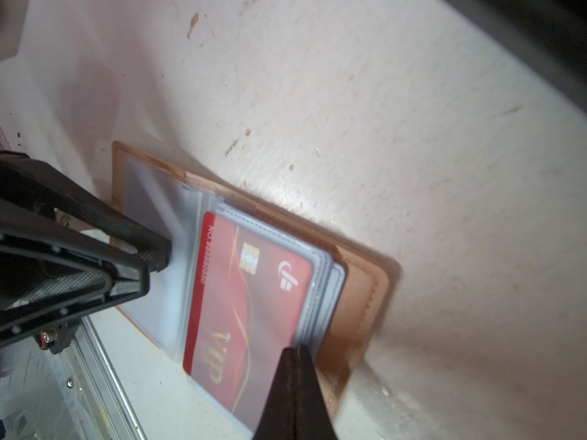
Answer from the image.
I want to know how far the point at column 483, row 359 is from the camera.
About 7.4 centimetres.
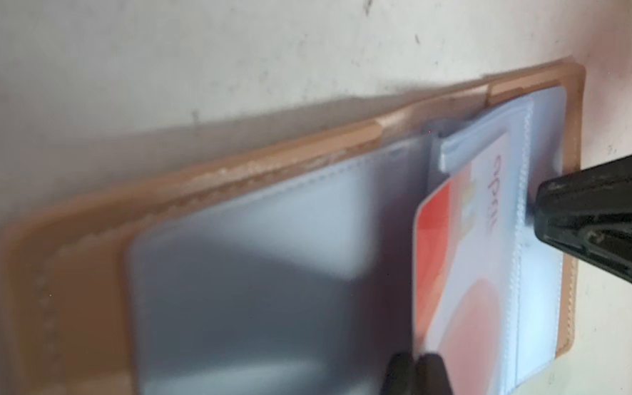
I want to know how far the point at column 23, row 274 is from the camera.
About 6.8 centimetres.
